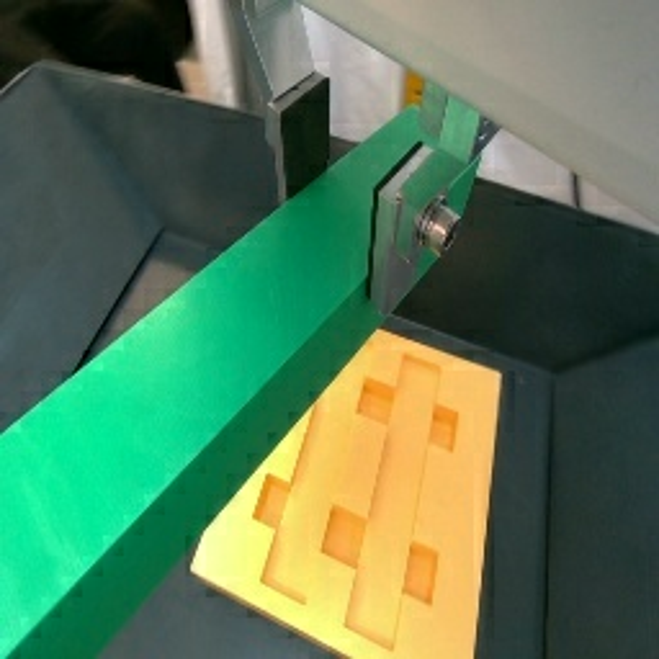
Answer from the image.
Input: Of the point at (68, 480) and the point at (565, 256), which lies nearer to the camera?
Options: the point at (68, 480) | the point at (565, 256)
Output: the point at (68, 480)
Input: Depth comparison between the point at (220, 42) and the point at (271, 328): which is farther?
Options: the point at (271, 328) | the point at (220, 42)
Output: the point at (220, 42)
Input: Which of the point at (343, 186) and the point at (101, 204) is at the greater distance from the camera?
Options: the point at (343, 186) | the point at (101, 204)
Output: the point at (101, 204)
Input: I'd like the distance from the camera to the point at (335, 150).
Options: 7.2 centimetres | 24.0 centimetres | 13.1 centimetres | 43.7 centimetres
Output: 43.7 centimetres
